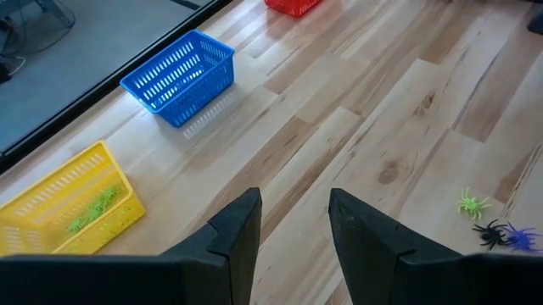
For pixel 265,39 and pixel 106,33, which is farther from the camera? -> Pixel 106,33.
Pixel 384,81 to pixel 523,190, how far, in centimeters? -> 21.2cm.
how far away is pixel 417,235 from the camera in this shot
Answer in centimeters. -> 6.8cm.
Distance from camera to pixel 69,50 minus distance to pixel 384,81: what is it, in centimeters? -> 193.3cm.
